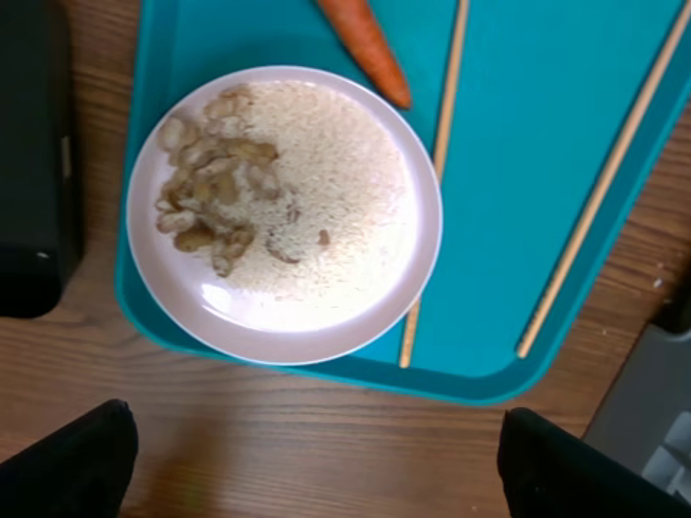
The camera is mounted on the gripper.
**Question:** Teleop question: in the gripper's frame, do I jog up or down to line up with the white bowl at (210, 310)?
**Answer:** Go down.

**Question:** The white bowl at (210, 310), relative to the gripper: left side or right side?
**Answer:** Confirmed: left.

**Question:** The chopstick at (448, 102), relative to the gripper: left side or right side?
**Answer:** Confirmed: right.

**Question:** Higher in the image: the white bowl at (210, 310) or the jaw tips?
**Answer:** The white bowl at (210, 310) is higher in the image.

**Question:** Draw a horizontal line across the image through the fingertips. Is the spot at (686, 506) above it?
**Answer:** No.

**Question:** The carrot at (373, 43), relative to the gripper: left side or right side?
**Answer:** Confirmed: right.

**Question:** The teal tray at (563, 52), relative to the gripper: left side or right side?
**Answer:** Confirmed: right.

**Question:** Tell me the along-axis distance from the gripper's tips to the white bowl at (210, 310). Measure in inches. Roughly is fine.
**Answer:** 7in from the fingertips.

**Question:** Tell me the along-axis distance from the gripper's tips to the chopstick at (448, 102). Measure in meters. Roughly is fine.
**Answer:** Close to 0.21m.

